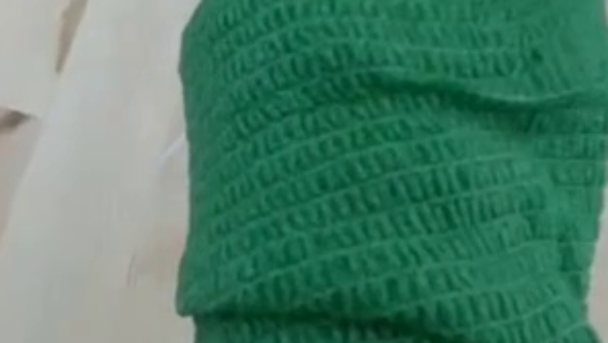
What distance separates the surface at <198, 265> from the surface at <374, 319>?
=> 2.1 centimeters
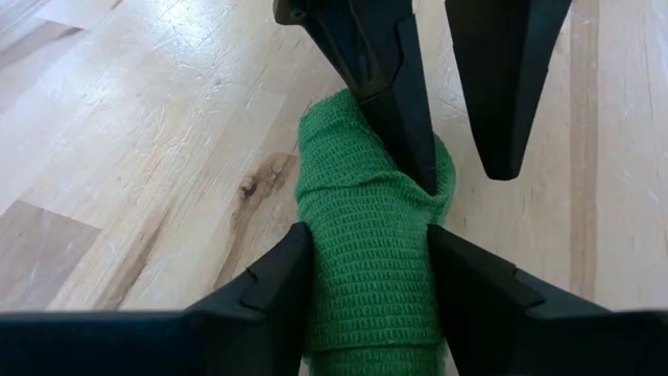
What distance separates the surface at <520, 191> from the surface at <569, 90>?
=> 7.0 centimeters
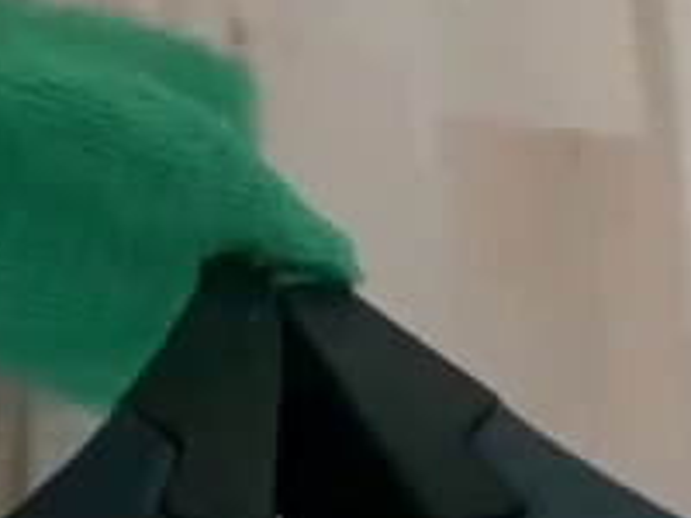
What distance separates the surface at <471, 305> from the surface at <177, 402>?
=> 12.0 centimeters
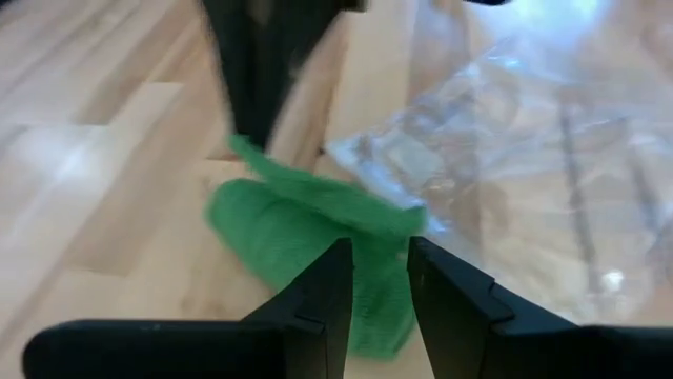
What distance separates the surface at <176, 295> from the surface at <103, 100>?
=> 19.9 centimeters
